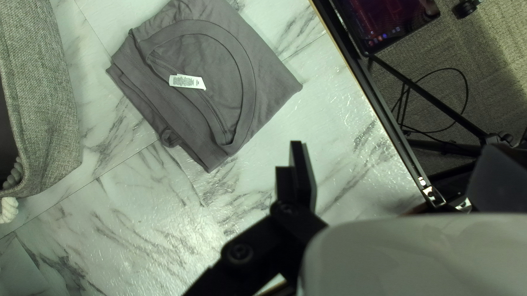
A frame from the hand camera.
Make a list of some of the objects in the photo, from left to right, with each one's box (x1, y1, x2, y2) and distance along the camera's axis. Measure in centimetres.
1. gray fabric basket: [0, 0, 81, 198], 40.3 cm
2. folded gray t-shirt: [107, 0, 302, 172], 45.0 cm
3. black tablet screen: [334, 0, 439, 55], 46.0 cm
4. black metal stand: [370, 56, 512, 204], 49.7 cm

